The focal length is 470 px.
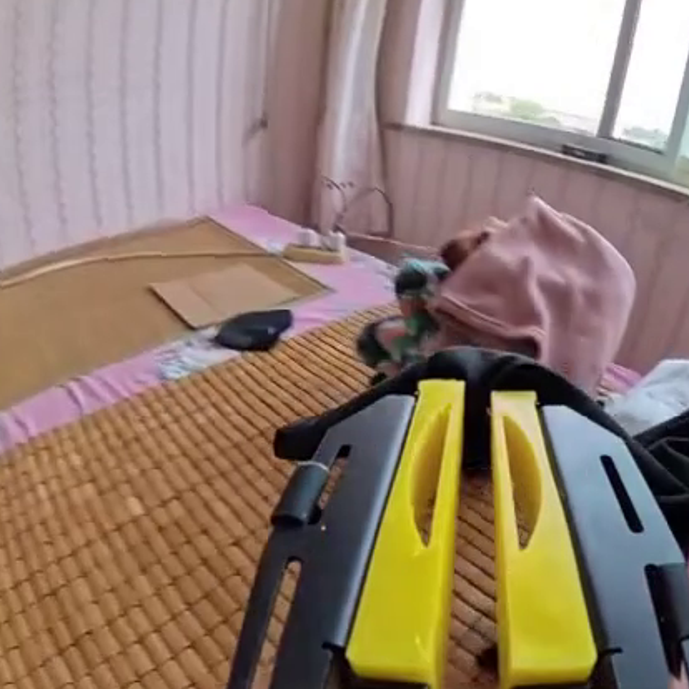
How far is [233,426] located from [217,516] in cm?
20.4

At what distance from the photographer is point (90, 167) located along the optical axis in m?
1.618

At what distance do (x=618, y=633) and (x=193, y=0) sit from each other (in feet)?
6.843

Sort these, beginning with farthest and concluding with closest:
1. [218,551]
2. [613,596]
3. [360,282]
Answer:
[360,282]
[218,551]
[613,596]

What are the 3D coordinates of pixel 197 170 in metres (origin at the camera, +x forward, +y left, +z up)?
(1.871, 0.632, 0.702)

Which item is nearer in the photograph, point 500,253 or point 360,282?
point 500,253

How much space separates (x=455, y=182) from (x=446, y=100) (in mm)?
419

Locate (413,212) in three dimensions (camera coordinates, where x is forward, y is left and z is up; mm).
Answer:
(2061, -292, 597)

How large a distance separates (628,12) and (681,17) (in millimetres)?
201

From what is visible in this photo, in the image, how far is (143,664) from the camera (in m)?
0.445

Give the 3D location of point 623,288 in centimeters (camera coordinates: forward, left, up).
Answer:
(66.4, -44.6, 9.9)

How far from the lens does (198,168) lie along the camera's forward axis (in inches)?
73.68

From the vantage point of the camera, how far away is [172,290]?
53.03 inches

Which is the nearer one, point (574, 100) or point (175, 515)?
point (175, 515)

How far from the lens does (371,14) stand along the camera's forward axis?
5.309 feet

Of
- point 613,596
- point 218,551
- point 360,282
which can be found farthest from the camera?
point 360,282

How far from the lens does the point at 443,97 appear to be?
1.910 meters

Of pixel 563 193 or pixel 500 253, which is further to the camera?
pixel 563 193

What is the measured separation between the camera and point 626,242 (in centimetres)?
142.6

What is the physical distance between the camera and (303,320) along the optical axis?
3.901 ft

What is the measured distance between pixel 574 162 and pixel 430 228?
717mm

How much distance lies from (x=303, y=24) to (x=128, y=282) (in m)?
1.267

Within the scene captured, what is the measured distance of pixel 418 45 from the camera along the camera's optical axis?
169.2cm
